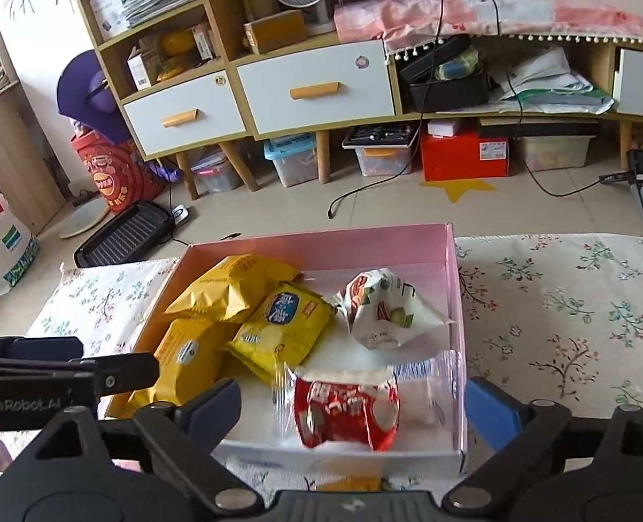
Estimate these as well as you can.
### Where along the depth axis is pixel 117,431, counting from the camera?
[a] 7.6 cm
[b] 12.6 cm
a

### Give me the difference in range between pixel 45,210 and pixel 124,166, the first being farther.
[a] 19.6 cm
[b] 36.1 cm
b

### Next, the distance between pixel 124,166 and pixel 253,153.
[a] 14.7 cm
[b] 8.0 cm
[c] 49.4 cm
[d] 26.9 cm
c

